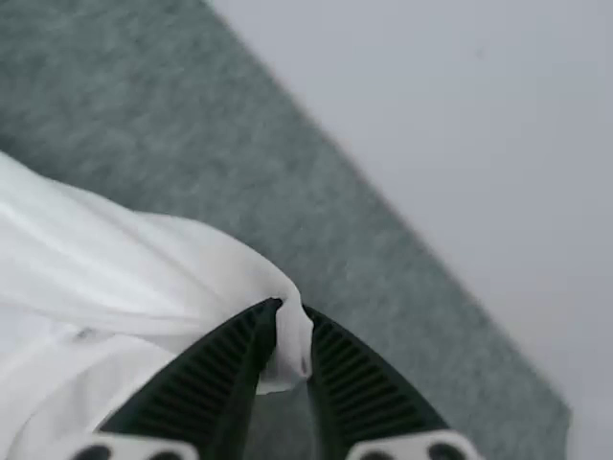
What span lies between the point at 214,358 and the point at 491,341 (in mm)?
412

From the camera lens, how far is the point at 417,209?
38.1 centimetres

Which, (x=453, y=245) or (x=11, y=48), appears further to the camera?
(x=453, y=245)

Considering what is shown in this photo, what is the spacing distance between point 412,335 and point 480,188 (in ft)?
0.44

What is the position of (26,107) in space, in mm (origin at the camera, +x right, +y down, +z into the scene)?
(-140, -60, 209)

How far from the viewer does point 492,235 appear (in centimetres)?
37.3

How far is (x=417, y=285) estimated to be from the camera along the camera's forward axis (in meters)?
0.38

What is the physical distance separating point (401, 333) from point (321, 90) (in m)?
0.20

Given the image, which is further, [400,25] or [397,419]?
[400,25]

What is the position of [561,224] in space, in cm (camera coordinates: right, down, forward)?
(19.1, -0.5, 33.8)

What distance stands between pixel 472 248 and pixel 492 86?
15.9cm

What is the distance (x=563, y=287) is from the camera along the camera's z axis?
38.5 centimetres

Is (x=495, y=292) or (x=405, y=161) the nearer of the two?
(x=405, y=161)

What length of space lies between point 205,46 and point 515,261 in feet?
1.01

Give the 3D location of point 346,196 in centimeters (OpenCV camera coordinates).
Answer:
(2.4, -2.7, 34.8)

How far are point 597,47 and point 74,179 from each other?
0.29m

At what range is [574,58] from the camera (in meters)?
0.25

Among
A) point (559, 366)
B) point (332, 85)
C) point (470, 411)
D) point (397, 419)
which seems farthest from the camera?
point (559, 366)

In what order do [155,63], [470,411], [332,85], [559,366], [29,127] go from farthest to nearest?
[559,366] > [470,411] > [332,85] > [155,63] > [29,127]

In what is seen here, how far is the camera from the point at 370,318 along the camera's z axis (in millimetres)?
336

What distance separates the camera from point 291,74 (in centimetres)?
32.3

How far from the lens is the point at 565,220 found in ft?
1.09

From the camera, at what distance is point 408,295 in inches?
14.65
